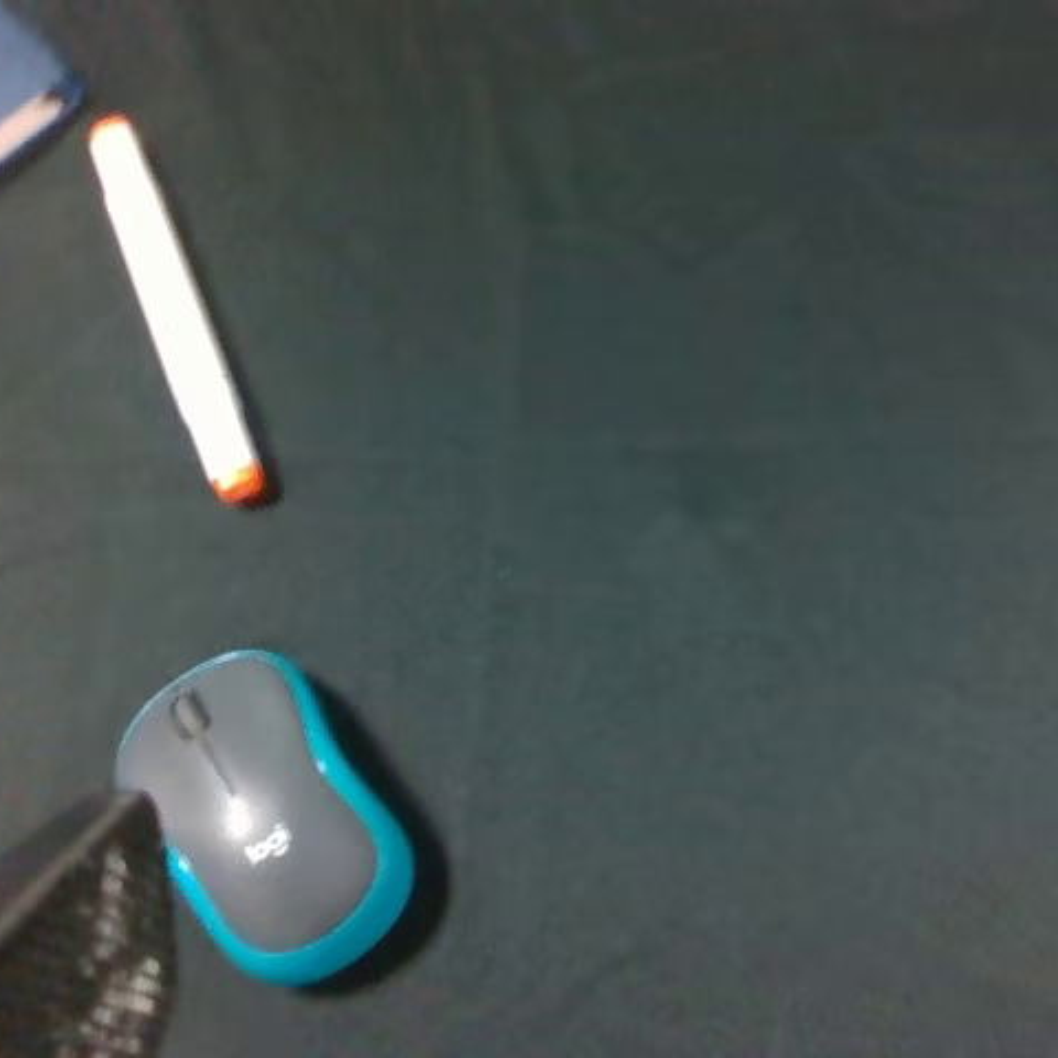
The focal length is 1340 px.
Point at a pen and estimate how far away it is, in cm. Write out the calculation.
Position in the image: (177, 309)
Opposite edges: (146, 322), (206, 300)
Size in the image = sqrt((206 - 146)^2 + (322 - 300)^2) = 64 px
True size ≈ 2.1 cm
Distance from the camera = focal length * true size / size in the image = 1340 * 2.1 / 64 = 44.0 cm
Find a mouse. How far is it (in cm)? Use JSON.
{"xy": [265, 814], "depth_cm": 35.2}
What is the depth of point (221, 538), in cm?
41.8
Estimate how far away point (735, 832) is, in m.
0.379
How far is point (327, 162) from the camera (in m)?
0.470
